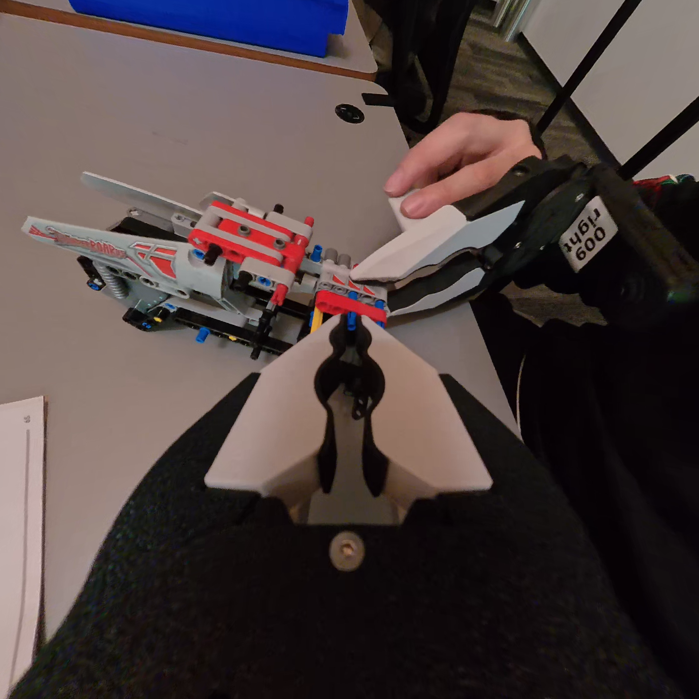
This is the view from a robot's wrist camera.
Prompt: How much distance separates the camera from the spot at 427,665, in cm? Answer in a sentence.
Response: The range from the camera to the spot at 427,665 is 3.9 cm.

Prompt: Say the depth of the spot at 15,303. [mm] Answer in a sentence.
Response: The spot at 15,303 lies at roughly 181 mm from the camera.

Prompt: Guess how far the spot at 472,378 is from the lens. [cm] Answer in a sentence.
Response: In this image, the depth of the spot at 472,378 is roughly 23.9 cm.

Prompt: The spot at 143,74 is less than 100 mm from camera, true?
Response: nope

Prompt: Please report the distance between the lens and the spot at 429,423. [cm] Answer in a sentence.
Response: In camera coordinates, the spot at 429,423 has a depth of 7.9 cm.

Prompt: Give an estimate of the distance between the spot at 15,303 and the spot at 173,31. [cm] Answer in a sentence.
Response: The distance separating the spot at 15,303 and the spot at 173,31 is roughly 35.9 cm.

